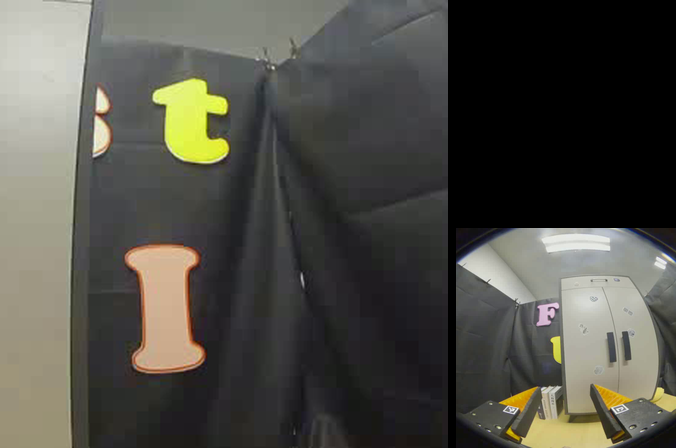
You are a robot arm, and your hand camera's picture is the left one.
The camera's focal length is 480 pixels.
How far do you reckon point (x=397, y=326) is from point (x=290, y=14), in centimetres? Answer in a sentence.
distance from point (x=397, y=326) to point (x=290, y=14) is roughly 127.0 cm
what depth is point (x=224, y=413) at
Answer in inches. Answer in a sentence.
The depth of point (x=224, y=413) is 41.0 in.
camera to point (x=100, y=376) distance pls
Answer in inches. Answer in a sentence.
Point (x=100, y=376) is at a depth of 37.3 in.
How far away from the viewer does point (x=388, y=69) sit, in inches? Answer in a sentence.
Along the camera's viewing axis, point (x=388, y=69) is 35.3 in out.
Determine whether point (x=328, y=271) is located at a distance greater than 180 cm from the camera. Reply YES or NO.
NO
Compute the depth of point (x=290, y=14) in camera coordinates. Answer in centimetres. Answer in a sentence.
Looking through the camera, point (x=290, y=14) is about 152.1 cm away.
